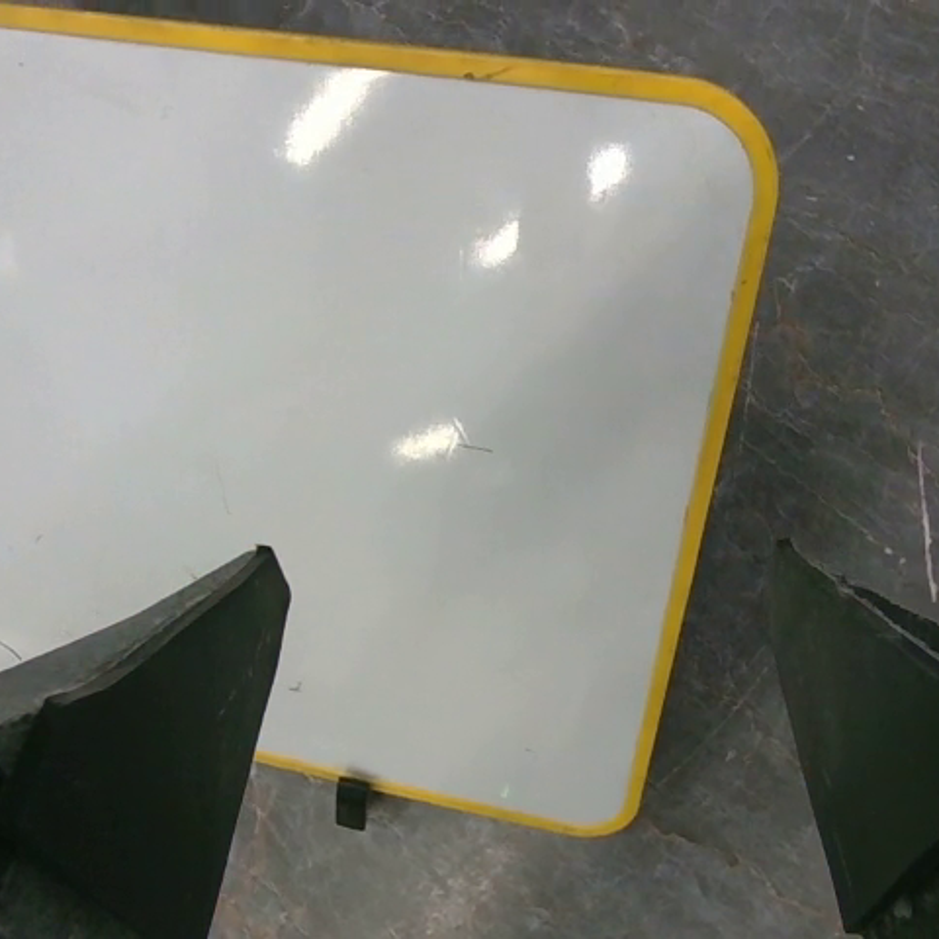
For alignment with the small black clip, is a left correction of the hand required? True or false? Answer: True
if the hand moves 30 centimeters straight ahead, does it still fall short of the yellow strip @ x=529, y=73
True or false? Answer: False
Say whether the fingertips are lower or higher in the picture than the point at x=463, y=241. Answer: Lower
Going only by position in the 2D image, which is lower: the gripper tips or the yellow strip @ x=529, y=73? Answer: The gripper tips
